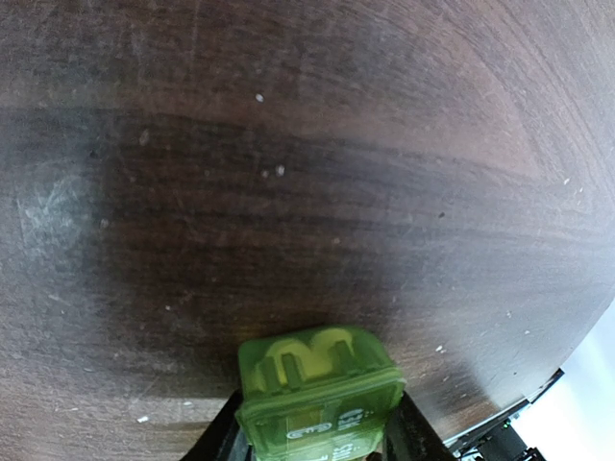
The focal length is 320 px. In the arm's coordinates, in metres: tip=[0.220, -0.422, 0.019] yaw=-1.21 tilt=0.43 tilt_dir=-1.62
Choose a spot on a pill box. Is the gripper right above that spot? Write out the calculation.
Pill box: pixel (319, 384)
Where the gripper would land: (319, 407)
Error right in the picture: about -0.003 m
Error up in the picture: about 0.028 m
Picture right, in the arm's axes = (cos(yaw), sin(yaw)) = (cos(-1.21), sin(-1.21)) = (0.353, -0.936)
Picture up, in the arm's axes = (-sin(yaw), cos(yaw)) = (0.936, 0.353)
Move = error right * picture right + error up * picture up = -0.003 * (0.353, -0.936) + 0.028 * (0.936, 0.353) = (0.025, 0.013) m
Goal = tip + move = (0.220, -0.422) + (0.025, 0.013) = (0.245, -0.409) m
Length of the move = sqrt(0.025^2 + 0.013^2) = 0.028 m
Lined up (within 0.02 m)? 0.028 >= 0.02, so no
